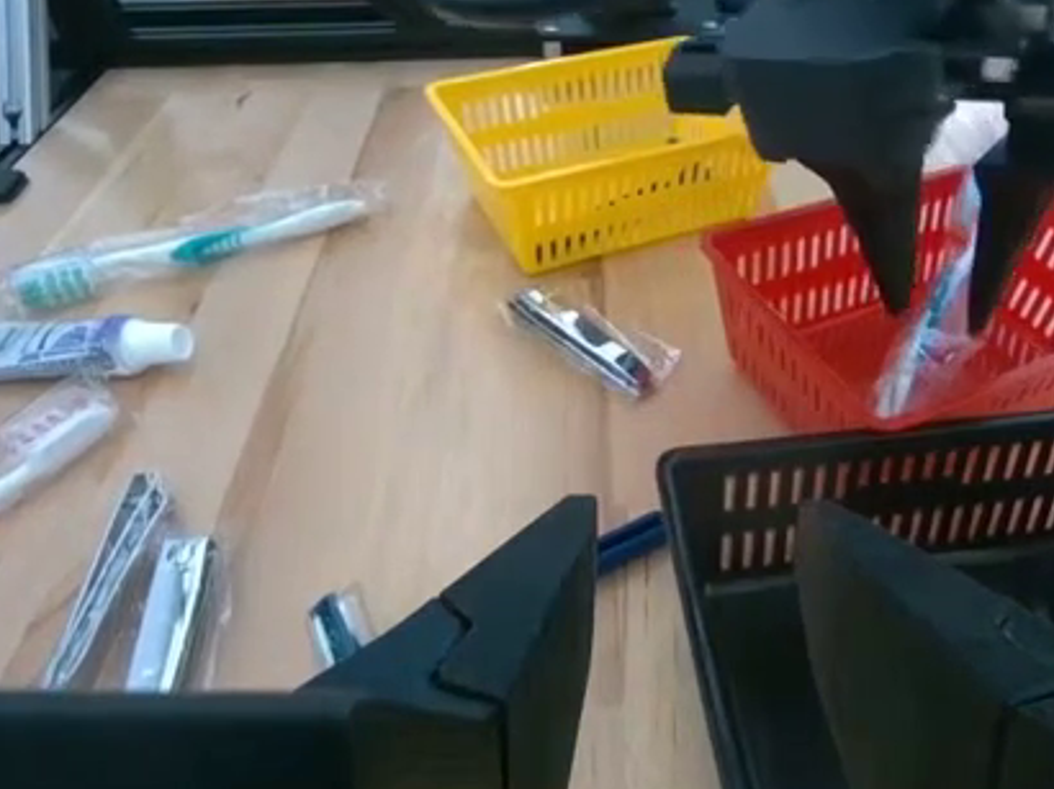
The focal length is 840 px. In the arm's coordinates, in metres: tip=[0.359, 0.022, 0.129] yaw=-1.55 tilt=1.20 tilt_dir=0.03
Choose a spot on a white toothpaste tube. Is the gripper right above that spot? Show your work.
White toothpaste tube: at (114, 345)
Spot straight below the gripper: below the image
Gap right in the image: about -0.221 m
Gap up in the image: about 0.189 m
Image right, in the arm's axes = (cos(yaw), sin(yaw)) = (cos(-1.55), sin(-1.55)) = (0.021, -1.000)
Image up, in the arm's axes = (-sin(yaw), cos(yaw)) = (1.000, 0.021)
Move = gap right * image right + gap up * image up = -0.221 * (0.021, -1.000) + 0.189 * (1.000, 0.021) = (0.184, 0.225) m
New position = tip + move = (0.359, 0.022) + (0.184, 0.225) = (0.543, 0.247) m
Length of the move = sqrt(0.184^2 + 0.225^2) = 0.291 m
Lined up (within 0.02 m)? 0.291 >= 0.02, so no
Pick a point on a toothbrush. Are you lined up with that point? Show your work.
Toothbrush: at (57, 281)
Spot straight below the gripper: below the image
Gap right in the image: about -0.272 m
Gap up in the image: about 0.239 m
Image right, in the arm's axes = (cos(yaw), sin(yaw)) = (cos(-1.55), sin(-1.55)) = (0.021, -1.000)
Image up, in the arm's axes = (-sin(yaw), cos(yaw)) = (1.000, 0.021)
Move = gap right * image right + gap up * image up = -0.272 * (0.021, -1.000) + 0.239 * (1.000, 0.021) = (0.233, 0.277) m
New position = tip + move = (0.359, 0.022) + (0.233, 0.277) = (0.592, 0.299) m
Length of the move = sqrt(0.233^2 + 0.277^2) = 0.362 m
Lined up (within 0.02 m)? 0.362 >= 0.02, so no
